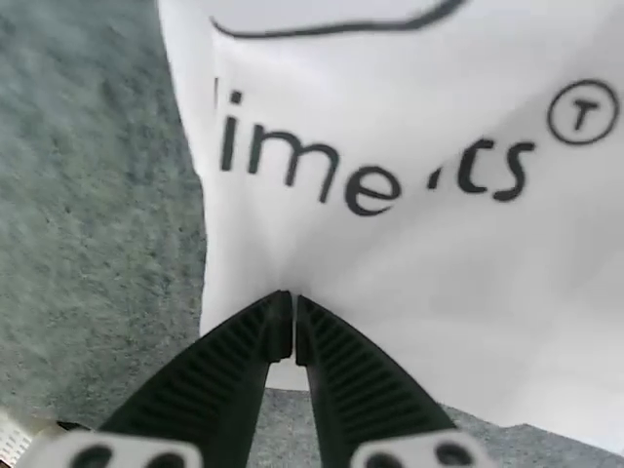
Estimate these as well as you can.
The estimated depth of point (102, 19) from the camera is 119 mm.
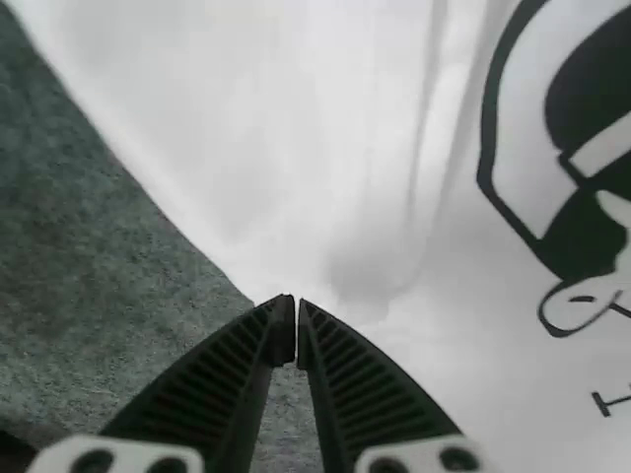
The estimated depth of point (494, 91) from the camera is 120 mm.
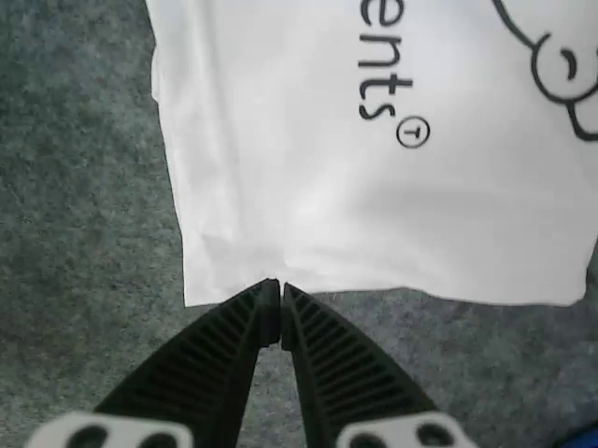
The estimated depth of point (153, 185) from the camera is 181 mm.
